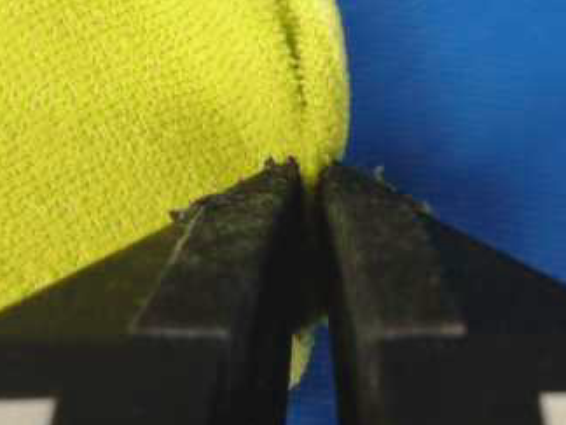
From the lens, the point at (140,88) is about 17.9 cm away.
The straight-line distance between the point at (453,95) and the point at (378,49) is 1.5 cm.
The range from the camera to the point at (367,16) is 19.8 cm.
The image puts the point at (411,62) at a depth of 19.7 cm.
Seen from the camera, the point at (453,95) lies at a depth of 19.7 cm.
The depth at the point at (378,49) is 19.7 cm.
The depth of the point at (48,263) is 17.9 cm.
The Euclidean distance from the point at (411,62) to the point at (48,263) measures 7.0 cm.
